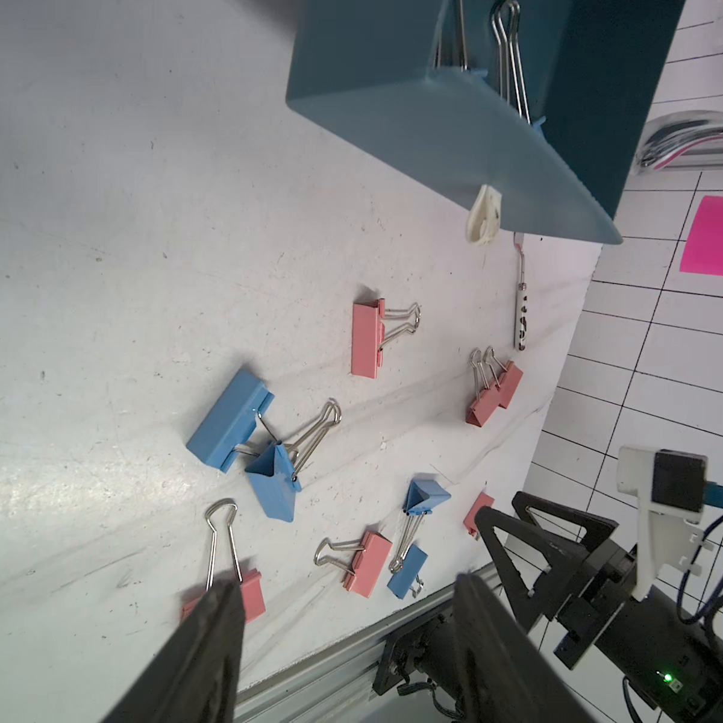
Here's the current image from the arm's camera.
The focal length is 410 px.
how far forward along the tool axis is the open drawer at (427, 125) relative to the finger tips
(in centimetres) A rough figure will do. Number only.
8
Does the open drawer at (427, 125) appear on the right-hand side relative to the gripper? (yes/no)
Yes
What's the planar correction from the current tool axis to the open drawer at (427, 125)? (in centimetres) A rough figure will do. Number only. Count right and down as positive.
[3, -9]
